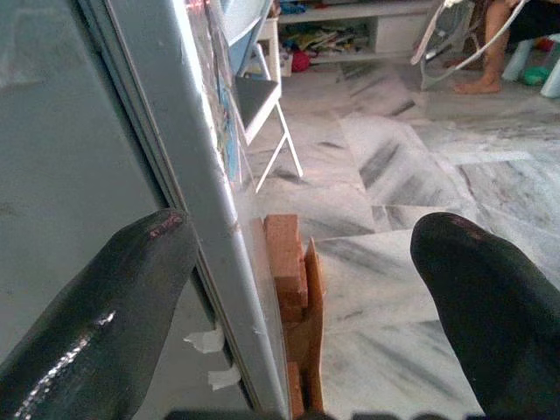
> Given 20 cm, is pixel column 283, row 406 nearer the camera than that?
nope
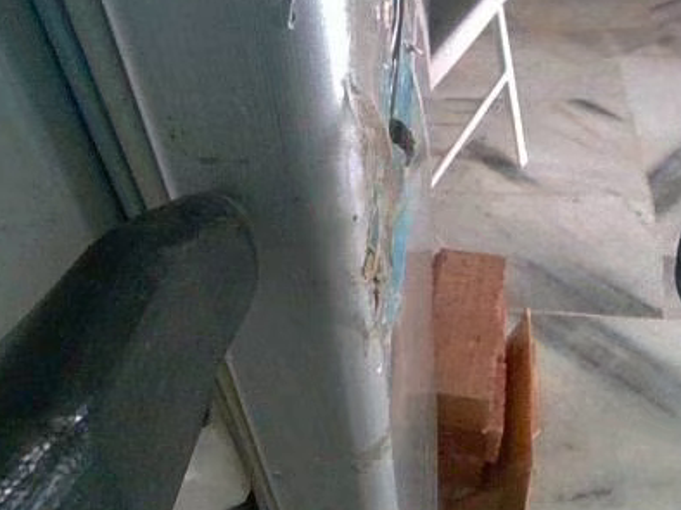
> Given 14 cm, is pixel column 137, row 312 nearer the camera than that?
yep
